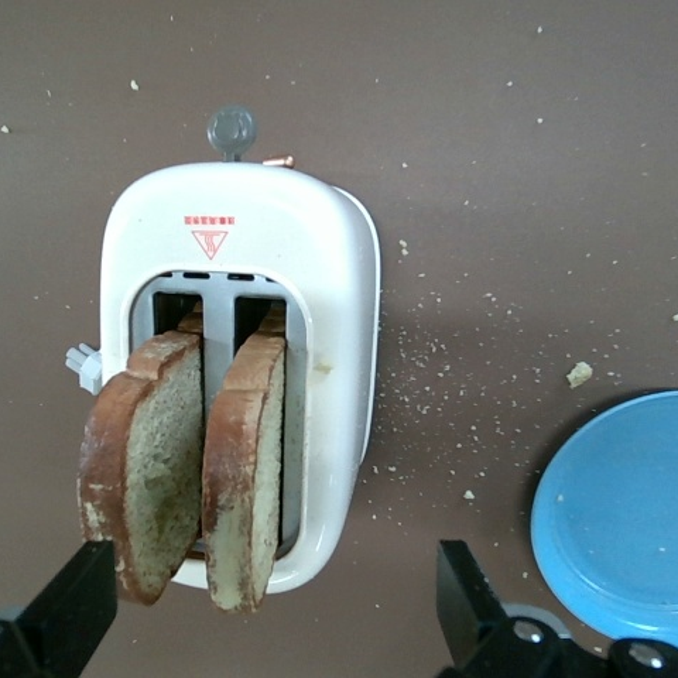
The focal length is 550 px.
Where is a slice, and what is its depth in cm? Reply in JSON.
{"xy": [140, 466], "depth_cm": 21.5}
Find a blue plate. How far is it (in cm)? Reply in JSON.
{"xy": [644, 516], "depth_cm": 39.8}
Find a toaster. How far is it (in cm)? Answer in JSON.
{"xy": [233, 239], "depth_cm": 24.9}
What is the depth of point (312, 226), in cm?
24.6
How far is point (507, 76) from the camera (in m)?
0.365
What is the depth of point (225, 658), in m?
0.490
